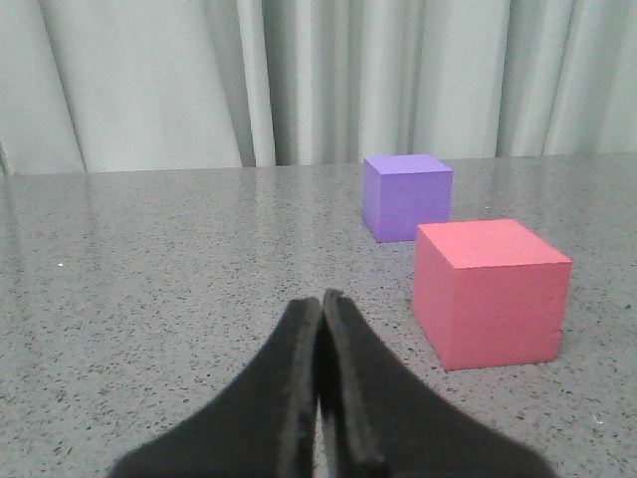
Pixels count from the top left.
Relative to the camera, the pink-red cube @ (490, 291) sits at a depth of 0.239m.
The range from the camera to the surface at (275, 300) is 0.322m.
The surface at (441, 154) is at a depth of 0.696m.
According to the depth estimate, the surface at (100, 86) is 0.602m from the camera.
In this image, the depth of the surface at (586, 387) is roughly 0.239m.
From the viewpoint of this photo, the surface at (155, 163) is 0.638m away.
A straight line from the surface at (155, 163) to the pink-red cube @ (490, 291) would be 0.508m long.
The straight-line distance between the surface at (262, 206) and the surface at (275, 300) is 0.192m.
